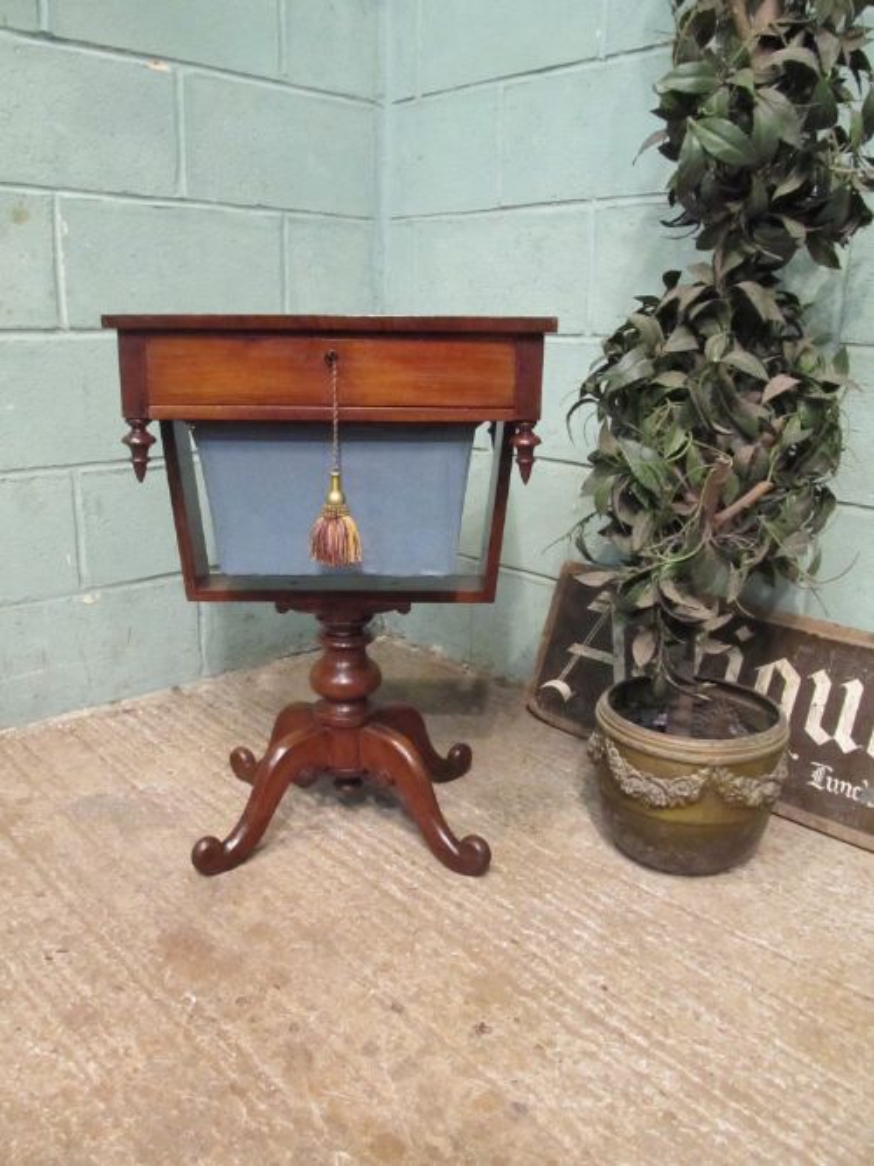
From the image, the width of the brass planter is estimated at 0.24 m.
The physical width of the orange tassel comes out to 0.06 m.
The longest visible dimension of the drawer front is 0.45 m.
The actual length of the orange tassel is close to 0.12 m.
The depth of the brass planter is 1.92 m.
